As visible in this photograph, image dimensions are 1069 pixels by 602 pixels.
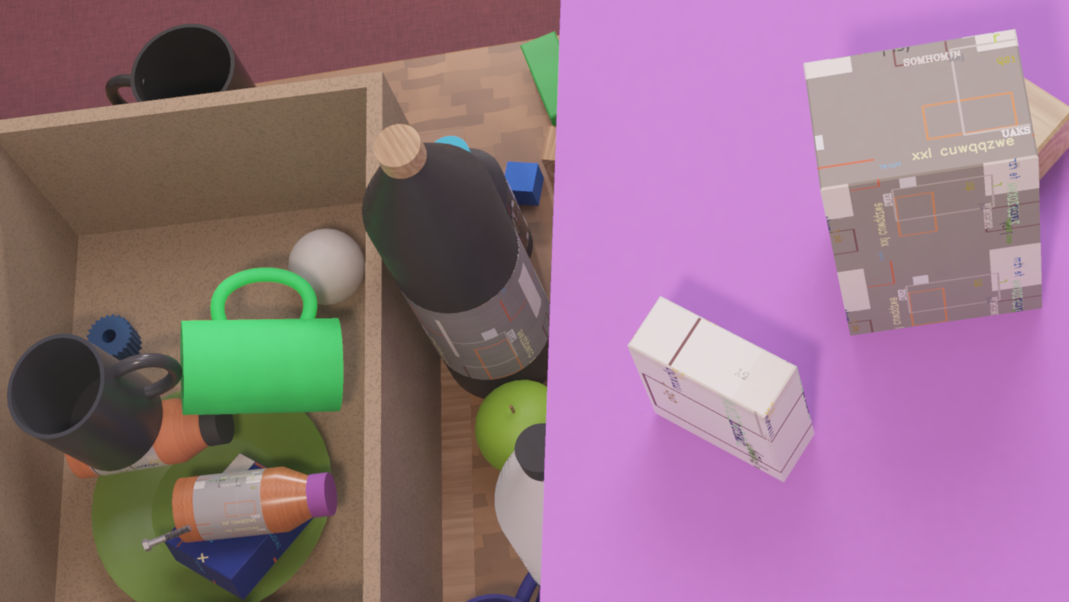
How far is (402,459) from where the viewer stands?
159.7 centimetres

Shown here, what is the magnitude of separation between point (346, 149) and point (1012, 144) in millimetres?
833

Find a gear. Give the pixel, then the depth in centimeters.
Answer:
(115, 337), 178.2 centimeters

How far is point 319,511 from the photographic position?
1626mm

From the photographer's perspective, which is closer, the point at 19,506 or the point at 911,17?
the point at 911,17

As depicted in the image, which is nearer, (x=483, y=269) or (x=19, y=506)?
(x=483, y=269)

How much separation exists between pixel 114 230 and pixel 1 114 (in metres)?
0.94

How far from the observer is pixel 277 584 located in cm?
167.3

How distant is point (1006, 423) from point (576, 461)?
7.90 inches

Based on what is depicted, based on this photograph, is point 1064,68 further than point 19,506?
No

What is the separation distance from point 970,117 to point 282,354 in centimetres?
75.4

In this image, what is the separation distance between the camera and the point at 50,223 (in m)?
1.80

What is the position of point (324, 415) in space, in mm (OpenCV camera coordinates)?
(-154, 84, 1745)

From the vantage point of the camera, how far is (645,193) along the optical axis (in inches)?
46.23

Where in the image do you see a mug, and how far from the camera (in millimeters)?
[71, 390], 1692 millimeters

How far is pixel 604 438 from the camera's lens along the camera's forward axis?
3.688ft

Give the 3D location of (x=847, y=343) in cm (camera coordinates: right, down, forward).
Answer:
(14.8, 2.0, 111.9)

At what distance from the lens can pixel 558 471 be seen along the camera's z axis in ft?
3.68

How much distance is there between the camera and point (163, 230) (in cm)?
184.0
